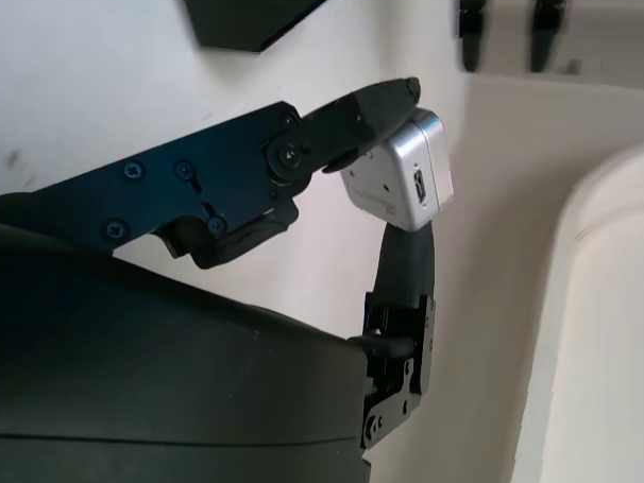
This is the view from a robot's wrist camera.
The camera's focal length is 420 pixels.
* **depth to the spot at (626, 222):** 642 mm
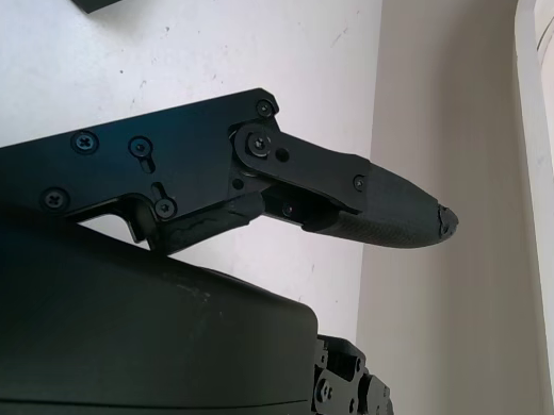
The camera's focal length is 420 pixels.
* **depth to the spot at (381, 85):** 726 mm
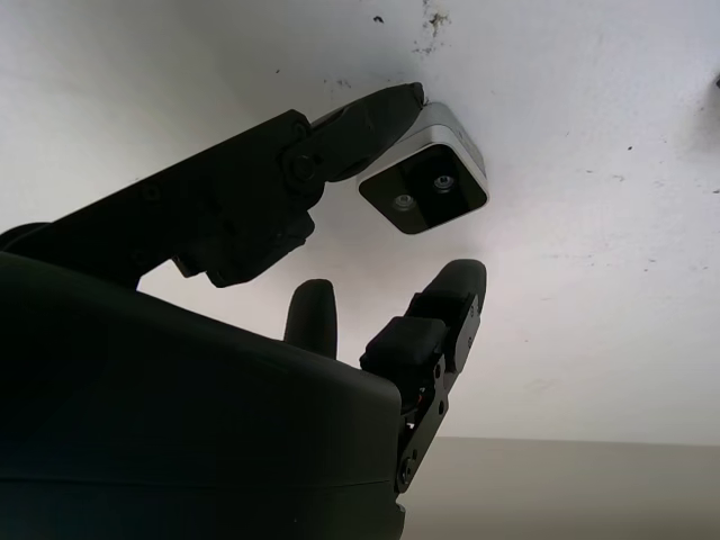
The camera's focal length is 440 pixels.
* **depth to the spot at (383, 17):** 142 mm
